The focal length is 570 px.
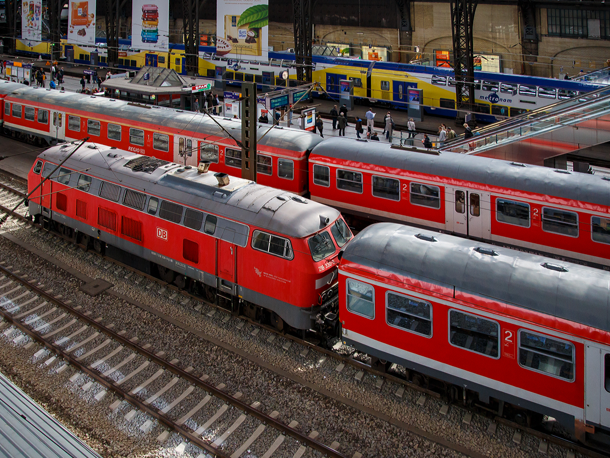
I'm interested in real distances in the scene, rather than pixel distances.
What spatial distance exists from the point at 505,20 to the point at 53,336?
49301 millimetres

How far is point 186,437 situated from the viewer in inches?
458

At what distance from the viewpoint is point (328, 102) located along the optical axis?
47047mm

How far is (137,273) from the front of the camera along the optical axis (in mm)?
18600

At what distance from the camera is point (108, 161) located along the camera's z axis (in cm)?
1870

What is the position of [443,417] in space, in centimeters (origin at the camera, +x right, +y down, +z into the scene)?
(293, 399, 1210)

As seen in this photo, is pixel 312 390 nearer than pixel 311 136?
Yes

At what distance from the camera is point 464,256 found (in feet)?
38.8

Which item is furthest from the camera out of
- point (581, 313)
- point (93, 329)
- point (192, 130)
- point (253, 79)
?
point (253, 79)

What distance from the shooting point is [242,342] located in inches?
592

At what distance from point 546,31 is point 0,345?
165 feet

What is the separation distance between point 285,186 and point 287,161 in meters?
1.02

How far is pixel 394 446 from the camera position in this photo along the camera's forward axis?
11420 mm

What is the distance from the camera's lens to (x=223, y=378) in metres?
13.6

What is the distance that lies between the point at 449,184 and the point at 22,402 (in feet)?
50.1

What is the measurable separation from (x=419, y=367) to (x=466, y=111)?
2784 centimetres

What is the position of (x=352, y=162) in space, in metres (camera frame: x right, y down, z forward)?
(1.80, -2.53, 21.73)

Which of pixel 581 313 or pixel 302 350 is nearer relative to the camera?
pixel 581 313

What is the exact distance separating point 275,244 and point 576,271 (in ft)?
22.3

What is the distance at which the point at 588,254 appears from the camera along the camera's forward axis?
57.6ft

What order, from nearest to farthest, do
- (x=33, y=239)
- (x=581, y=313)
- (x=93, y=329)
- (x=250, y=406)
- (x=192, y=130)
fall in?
(x=581, y=313), (x=250, y=406), (x=93, y=329), (x=33, y=239), (x=192, y=130)

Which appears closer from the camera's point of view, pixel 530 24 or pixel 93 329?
pixel 93 329

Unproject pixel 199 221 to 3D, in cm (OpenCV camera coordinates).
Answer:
(-292, -21, 1578)
